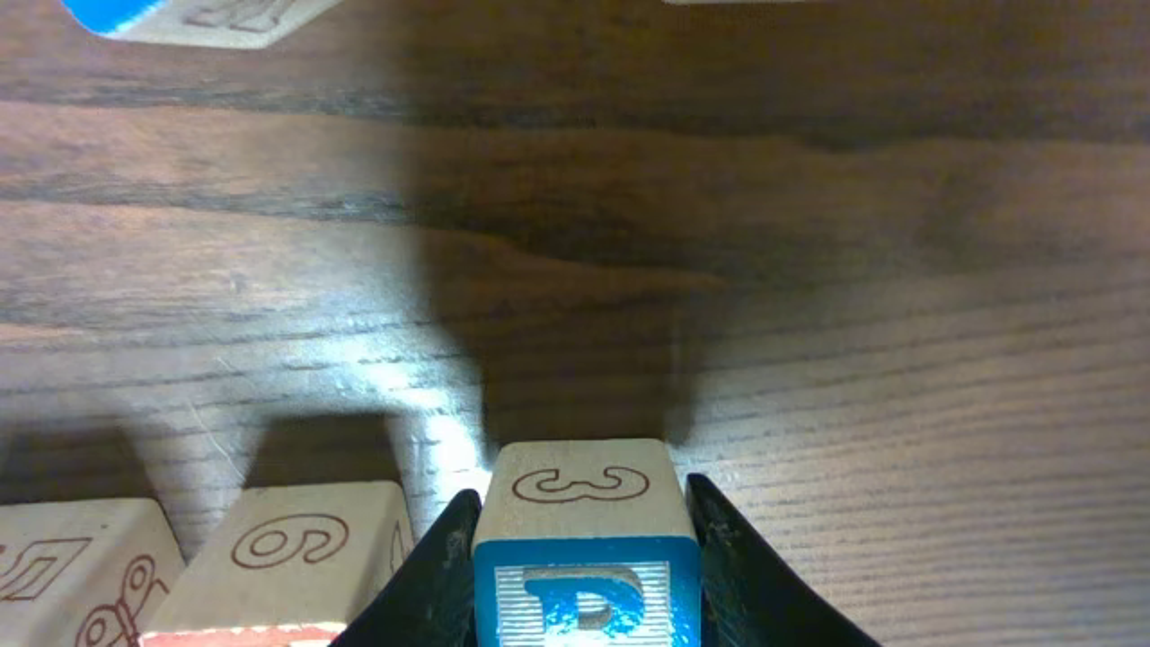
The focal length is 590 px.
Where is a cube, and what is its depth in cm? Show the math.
Position in the image: (584, 549)
Opposite edges: (473, 543), (696, 543)
Apparent size = 696 - 473 = 223 px
Physical size ≈ 2.9 cm
Distance = focal length * physical size / apparent size = 590 * 2.9 / 223 = 7.7 cm
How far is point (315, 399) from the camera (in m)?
0.099
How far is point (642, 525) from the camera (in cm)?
7.7
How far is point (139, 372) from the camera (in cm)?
9.6
